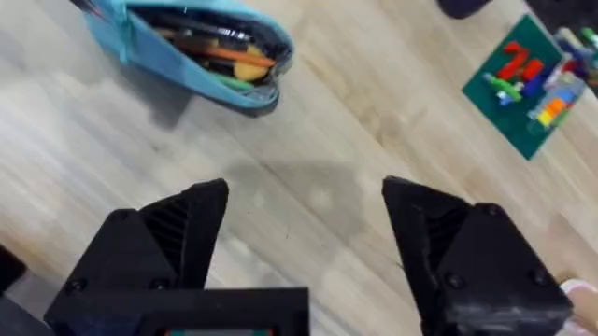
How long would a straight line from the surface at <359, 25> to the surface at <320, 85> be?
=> 9.8 centimeters
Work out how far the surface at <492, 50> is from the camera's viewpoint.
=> 50.9 centimeters
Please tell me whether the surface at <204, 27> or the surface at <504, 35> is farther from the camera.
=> the surface at <504, 35>
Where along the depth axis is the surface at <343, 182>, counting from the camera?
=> 47.4 centimeters
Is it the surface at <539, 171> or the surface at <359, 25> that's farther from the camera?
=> the surface at <539, 171>
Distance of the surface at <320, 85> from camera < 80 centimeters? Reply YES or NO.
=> YES
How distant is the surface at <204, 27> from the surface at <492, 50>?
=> 41.3 centimeters
